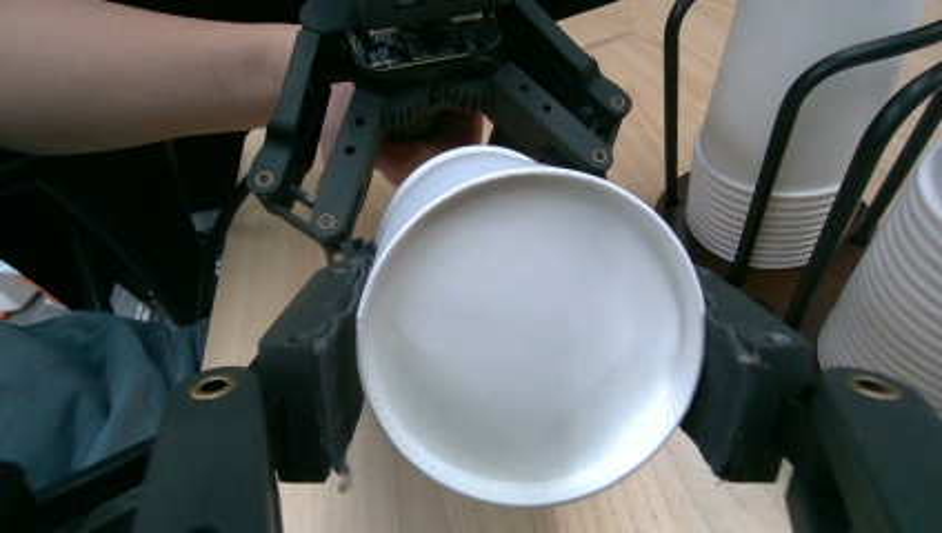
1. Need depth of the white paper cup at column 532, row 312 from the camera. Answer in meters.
0.079 meters.
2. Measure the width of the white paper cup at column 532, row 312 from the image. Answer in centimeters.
5.6 centimeters.
